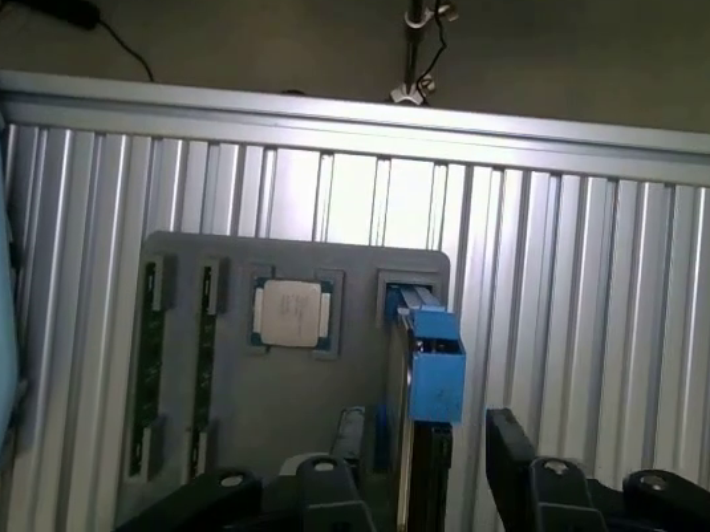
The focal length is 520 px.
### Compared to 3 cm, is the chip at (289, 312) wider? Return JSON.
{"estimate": true}

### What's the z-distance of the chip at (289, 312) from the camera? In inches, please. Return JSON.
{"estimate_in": 13.2}

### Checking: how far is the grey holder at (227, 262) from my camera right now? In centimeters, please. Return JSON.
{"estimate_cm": 34.9}

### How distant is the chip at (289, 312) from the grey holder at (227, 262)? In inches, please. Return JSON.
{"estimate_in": 2.2}

